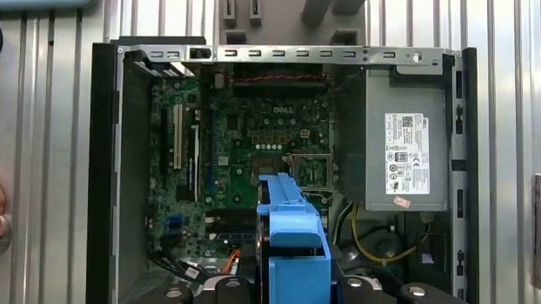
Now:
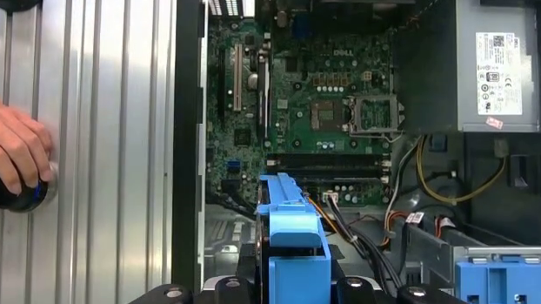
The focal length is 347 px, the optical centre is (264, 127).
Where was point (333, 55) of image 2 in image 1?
[273, 112]
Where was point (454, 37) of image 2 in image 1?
[365, 116]
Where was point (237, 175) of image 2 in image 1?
[178, 230]
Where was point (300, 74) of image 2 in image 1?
[240, 131]
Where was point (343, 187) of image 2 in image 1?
hidden
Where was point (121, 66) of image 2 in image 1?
[71, 122]
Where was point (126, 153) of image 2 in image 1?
[76, 206]
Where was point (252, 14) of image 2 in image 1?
[192, 75]
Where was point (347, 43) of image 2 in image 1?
[287, 100]
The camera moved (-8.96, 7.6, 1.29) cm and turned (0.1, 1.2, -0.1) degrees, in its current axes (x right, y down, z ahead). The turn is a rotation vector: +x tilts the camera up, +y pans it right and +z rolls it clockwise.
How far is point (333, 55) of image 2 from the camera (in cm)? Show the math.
Same point in image 1: (273, 112)
Lens distortion: small
With the camera's turn undone = (273, 112) rotated by (-0.1, -1.2, 0.1) degrees = (266, 113)
Parallax in x = 266 - 333 = -67 px
Pixels from centre = 266 - 264 = 2 px
Depth = (focal length * move right - pixels from centre * move ahead) / parallax = (347 * (-8.96) - 2 * 1.29) / (-67) = (-3109.12 - 2.58) / (-67) = -3111.7 / (-67) = 46.4 cm
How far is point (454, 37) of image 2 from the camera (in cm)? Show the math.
Same point in image 1: (365, 116)
Lens distortion: small
With the camera's turn undone = (365, 116) rotated by (-0.1, -1.2, 0.1) degrees = (357, 117)
Parallax in x = 357 - 454 = -97 px
Pixels from centre = 357 - 264 = 93 px
Depth = (focal length * move right - pixels from centre * move ahead) / parallax = (347 * (-8.96) - 93 * 1.29) / (-97) = (-3109.12 - 119.97) / (-97) = -3229.09 / (-97) = 33.3 cm
